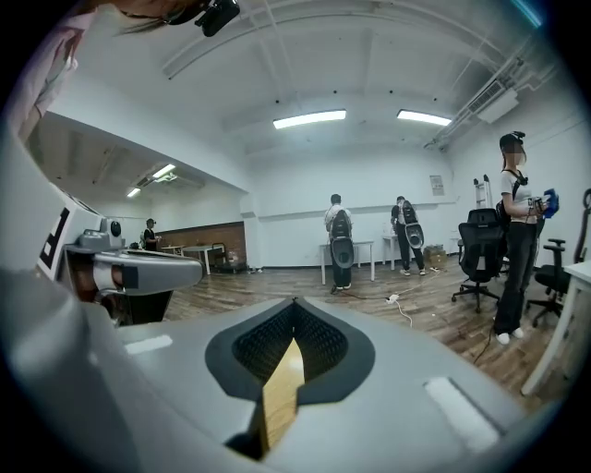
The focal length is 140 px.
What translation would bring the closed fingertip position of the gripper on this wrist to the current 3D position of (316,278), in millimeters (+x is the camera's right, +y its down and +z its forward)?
(418, 859, 2620)

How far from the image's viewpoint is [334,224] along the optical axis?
78.89 inches

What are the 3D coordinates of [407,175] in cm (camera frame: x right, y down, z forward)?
(278.9, -145.3, 280.0)

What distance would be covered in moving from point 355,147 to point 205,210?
4763 millimetres

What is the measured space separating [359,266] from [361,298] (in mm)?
1545

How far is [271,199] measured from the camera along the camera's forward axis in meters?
3.528

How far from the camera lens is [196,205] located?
4.146 meters

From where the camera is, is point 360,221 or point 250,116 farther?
point 360,221

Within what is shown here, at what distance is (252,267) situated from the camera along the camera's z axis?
3591mm

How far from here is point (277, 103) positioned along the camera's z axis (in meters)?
1.971

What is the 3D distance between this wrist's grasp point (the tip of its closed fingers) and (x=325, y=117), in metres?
2.598

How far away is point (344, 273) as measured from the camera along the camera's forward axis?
209.8cm

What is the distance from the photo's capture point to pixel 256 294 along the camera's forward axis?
218.7 cm

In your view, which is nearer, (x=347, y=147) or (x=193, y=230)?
(x=347, y=147)

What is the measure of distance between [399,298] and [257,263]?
10.339ft

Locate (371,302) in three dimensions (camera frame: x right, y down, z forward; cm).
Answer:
(99.1, 90.7, 159.3)

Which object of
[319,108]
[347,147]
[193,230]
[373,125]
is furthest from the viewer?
[193,230]

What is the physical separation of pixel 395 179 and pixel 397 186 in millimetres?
167

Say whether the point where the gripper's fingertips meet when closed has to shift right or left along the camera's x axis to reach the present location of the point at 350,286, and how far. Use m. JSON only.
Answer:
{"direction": "right", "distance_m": 0.912}

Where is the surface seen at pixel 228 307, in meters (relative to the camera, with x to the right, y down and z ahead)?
(-0.966, 1.062, 1.763)

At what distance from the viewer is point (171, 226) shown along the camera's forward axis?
4452 mm

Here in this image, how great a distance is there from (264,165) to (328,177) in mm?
1720

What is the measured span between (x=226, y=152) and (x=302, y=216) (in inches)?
88.76

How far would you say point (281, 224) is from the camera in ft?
11.702

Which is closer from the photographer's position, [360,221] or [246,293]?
[246,293]

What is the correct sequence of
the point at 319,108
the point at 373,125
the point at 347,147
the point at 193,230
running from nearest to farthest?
the point at 319,108, the point at 373,125, the point at 347,147, the point at 193,230

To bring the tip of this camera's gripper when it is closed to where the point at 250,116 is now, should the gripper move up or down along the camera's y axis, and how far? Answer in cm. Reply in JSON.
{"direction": "up", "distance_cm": 235.2}
